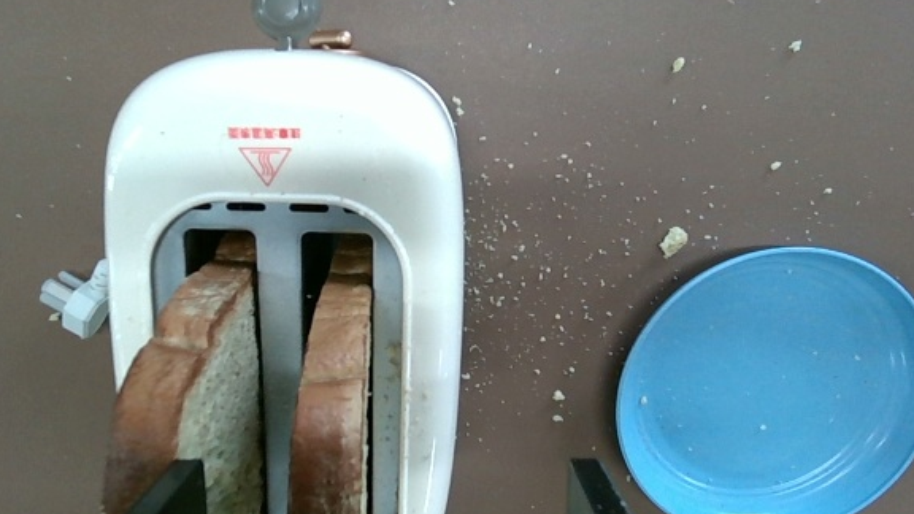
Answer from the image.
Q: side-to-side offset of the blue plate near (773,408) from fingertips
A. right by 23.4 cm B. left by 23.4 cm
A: A. right by 23.4 cm
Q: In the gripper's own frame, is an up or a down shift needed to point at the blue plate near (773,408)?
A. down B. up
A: A. down
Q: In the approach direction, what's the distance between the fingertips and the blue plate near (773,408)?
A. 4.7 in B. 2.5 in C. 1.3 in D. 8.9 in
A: D. 8.9 in
